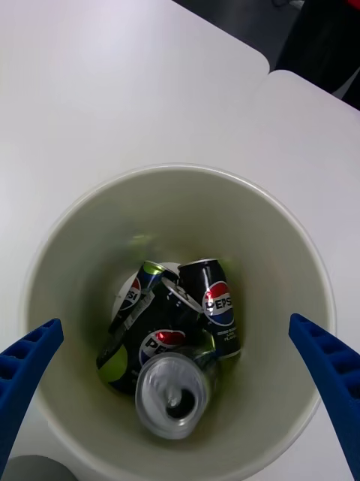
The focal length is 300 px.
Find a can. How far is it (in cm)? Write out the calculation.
Location: (208, 282)
Endpoints: (193, 262), (240, 350)
Apparent size = √((240 − 193)² + (350 − 262)²) = 100 px
Physical size ≈ 10.4 cm
Distance = focal length × physical size / apparent size = 300 × 10.4 / 100 = 31.2 cm
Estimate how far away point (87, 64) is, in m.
0.52
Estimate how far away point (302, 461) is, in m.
0.38
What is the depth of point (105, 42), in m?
0.54
